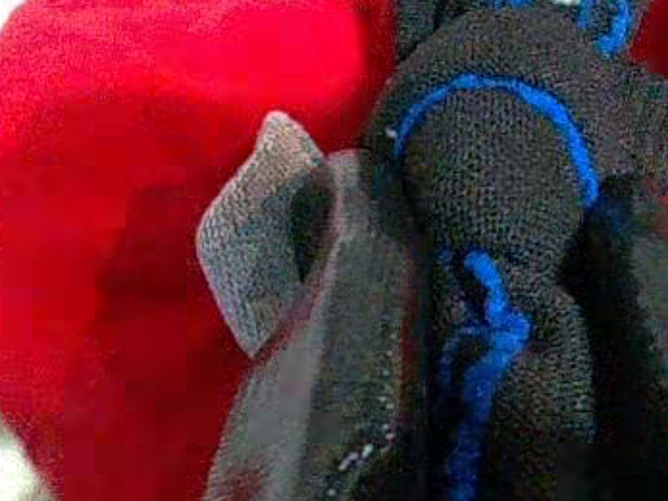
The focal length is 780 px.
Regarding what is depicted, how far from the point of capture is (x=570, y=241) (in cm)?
8.0

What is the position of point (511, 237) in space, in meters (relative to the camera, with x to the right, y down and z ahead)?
(0.017, -0.001, 0.076)

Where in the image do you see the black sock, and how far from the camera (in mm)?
(501, 118), 82 mm

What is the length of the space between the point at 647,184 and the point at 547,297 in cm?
2.5

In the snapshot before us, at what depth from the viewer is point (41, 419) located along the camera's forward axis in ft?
0.412

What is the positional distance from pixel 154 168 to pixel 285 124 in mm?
31

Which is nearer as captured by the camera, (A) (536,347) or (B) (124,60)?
(A) (536,347)

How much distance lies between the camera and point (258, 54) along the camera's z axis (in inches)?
5.39

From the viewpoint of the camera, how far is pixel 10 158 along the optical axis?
144 millimetres

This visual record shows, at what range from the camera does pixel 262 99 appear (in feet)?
0.434

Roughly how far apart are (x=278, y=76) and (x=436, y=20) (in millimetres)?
40

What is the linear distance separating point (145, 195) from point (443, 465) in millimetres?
84

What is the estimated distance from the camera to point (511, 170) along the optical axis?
79 millimetres

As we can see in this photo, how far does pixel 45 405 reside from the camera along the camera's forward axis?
126 mm

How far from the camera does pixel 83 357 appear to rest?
0.128m

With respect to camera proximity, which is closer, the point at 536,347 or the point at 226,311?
the point at 536,347

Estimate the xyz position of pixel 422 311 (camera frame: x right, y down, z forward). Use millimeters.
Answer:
(8, 5, 69)

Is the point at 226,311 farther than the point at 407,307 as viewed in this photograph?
Yes
